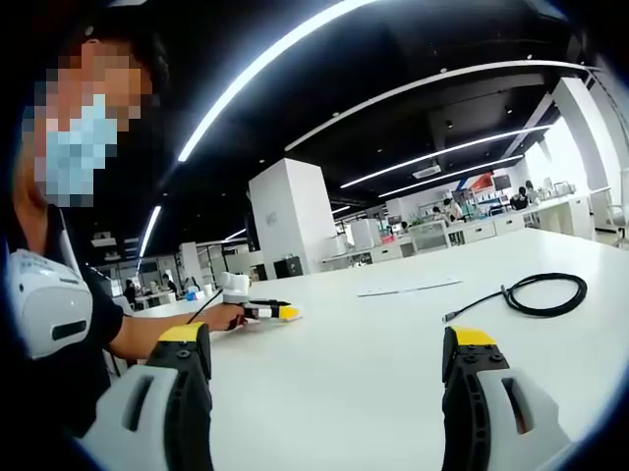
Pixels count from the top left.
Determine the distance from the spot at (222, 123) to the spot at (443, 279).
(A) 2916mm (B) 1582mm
(A) 2916mm
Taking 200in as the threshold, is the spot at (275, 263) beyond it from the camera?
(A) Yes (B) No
(B) No
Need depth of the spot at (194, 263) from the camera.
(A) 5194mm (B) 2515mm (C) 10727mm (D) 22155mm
(A) 5194mm
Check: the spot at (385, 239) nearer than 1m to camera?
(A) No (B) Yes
(A) No
